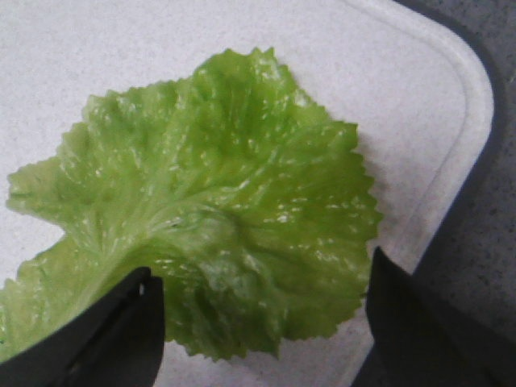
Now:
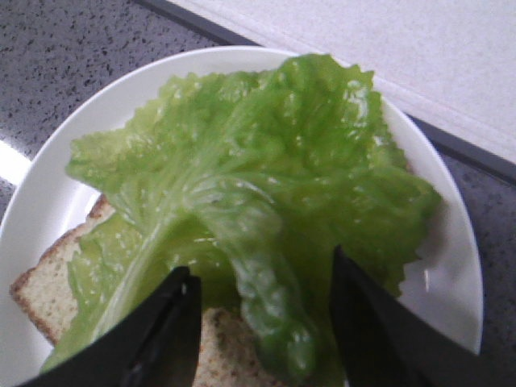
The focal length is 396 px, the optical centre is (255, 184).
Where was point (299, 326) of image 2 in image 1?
moved
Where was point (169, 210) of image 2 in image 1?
moved
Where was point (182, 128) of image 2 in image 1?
moved
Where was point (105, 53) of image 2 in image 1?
out of view
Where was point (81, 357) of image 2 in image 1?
on the gripper
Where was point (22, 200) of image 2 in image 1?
out of view
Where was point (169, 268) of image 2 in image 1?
moved
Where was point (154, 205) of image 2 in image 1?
moved
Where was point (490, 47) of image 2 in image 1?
out of view
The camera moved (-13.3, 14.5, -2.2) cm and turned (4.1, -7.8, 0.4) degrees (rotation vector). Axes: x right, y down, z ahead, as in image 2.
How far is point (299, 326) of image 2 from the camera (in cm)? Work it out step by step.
Match in image 1: it moved, so can't triangulate
Depth ≈ 9.0 cm
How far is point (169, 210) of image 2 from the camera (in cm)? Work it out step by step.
Match in image 1: it moved, so can't triangulate
Depth ≈ 10.8 cm
